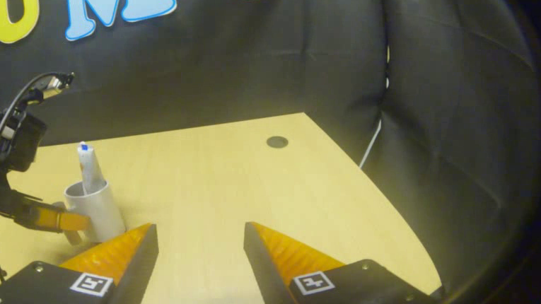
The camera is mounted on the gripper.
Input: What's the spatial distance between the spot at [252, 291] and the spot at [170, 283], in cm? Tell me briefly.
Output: roughly 10.9 cm
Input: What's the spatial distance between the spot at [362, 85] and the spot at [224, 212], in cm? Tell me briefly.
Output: roughly 54.3 cm
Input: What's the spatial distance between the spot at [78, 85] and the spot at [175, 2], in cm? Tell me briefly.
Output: roughly 39.0 cm
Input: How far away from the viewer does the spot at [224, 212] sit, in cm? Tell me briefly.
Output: Maybe 36.6 cm.
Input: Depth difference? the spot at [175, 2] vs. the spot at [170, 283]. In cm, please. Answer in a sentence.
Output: It's 15.5 cm farther away.
